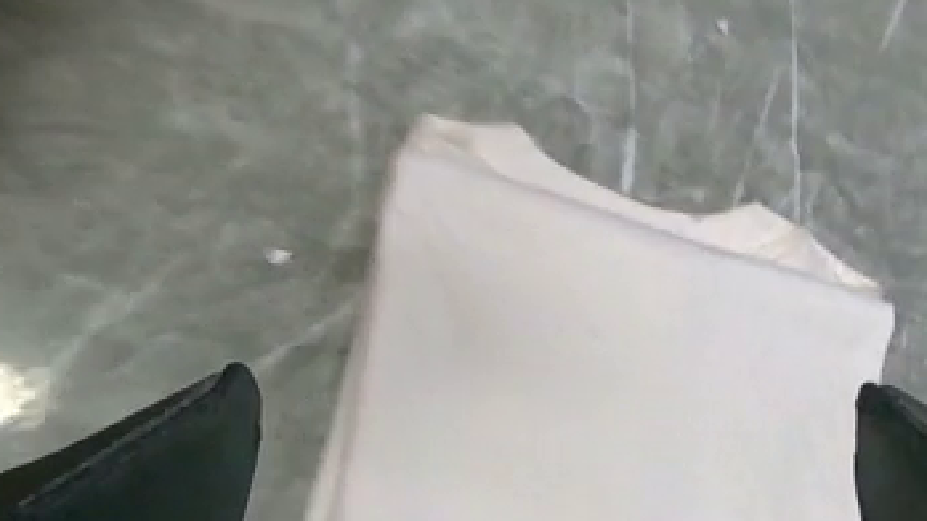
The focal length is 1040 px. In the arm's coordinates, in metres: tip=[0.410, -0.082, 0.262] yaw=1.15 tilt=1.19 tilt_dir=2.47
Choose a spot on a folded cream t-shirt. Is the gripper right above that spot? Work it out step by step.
Folded cream t-shirt: at (598, 514)
Going straight down, the gripper lands at: (202, 470)
Offset right in the image ≈ 0.143 m
Offset up in the image ≈ -0.012 m
Image right, in the arm's axes = (cos(yaw), sin(yaw)) = (cos(1.15), sin(1.15)) = (0.408, 0.913)
Image up, in the arm's axes = (-sin(yaw), cos(yaw)) = (-0.913, 0.408)
Move = offset right × image right + offset up × image up = 0.143 × (0.408, 0.913) + (-0.012) × (-0.913, 0.408) = (0.069, 0.126) m
Target = tip + move = (0.410, -0.082) + (0.069, 0.126) = (0.479, 0.044) m
Distance to move = √(0.069² + 0.126²) = 0.144 m
Lined up (within 0.02 m)? 0.144 ≥ 0.02, so no
